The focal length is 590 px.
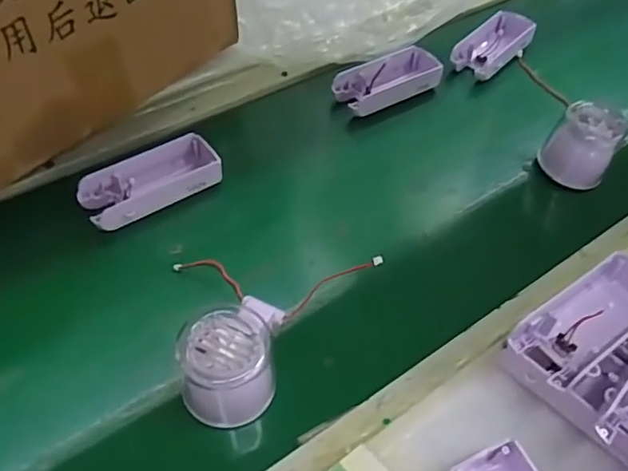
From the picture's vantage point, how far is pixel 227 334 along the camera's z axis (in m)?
0.35

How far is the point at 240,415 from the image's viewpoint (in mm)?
372

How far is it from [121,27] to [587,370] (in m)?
0.40

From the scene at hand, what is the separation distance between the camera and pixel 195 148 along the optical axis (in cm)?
50.0

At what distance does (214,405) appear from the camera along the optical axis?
36.1 cm

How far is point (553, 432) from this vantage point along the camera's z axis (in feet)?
1.17

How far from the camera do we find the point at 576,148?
501 mm

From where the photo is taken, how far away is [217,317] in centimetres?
35.6

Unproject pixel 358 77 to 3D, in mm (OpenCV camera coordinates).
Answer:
(43, -155, 574)

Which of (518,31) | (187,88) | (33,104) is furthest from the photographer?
(518,31)

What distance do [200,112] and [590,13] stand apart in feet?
1.70

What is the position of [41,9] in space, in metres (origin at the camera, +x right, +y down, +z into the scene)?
(-0.184, -0.153, 0.396)

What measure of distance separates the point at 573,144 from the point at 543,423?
25.2 centimetres

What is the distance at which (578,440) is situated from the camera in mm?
351

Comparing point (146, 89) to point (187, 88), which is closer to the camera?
point (146, 89)

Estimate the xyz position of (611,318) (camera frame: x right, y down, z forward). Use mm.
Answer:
(199, 56, 392)

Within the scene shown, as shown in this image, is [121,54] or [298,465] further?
[121,54]

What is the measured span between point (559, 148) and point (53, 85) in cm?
41.4

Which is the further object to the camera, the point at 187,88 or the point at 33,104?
the point at 187,88

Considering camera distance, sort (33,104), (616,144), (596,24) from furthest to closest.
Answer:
(596,24)
(616,144)
(33,104)

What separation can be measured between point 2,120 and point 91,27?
0.09m

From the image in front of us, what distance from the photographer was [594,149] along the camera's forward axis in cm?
49.4
